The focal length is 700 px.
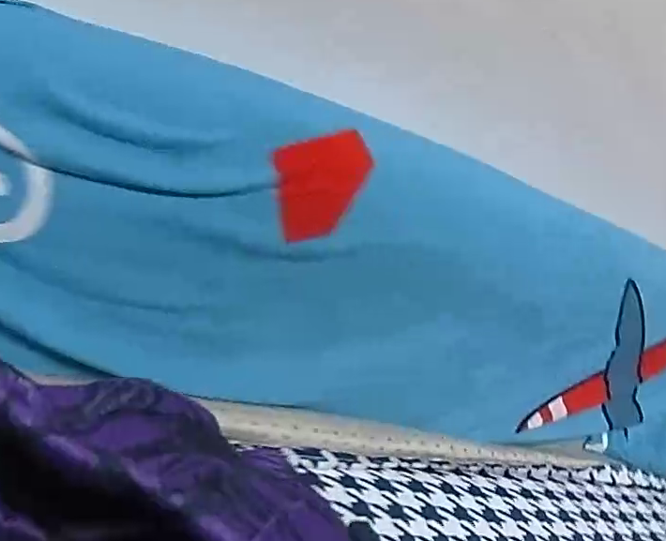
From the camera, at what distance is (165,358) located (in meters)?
0.364

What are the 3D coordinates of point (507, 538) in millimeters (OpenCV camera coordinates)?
(112, 168, 410)

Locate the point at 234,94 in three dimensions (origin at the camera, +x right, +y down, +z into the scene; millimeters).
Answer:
(-51, -93, 355)

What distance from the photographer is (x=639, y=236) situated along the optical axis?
53.6 cm

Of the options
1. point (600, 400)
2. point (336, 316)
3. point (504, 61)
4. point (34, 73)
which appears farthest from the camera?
point (600, 400)

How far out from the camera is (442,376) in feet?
1.473

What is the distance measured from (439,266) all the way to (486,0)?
182mm

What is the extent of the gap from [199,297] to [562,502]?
30.8cm

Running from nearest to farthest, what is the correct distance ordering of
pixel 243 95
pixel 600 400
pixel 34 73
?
pixel 34 73 < pixel 243 95 < pixel 600 400

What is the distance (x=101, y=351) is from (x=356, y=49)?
0.240m

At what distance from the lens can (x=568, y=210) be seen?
0.484m

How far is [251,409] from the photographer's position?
15.40 inches

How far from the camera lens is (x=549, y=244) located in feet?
1.517

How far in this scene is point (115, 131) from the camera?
0.322 m

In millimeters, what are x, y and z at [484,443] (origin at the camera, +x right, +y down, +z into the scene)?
(109, 122, 482)

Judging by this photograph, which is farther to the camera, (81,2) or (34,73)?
(81,2)

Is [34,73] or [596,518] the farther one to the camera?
[596,518]

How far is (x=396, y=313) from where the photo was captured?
0.420m

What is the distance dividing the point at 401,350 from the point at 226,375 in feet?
0.366

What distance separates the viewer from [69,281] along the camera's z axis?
1.092 ft

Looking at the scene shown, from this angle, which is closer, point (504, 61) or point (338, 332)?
point (338, 332)

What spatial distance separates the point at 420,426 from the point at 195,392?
0.159 m

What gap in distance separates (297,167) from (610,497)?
0.368 meters
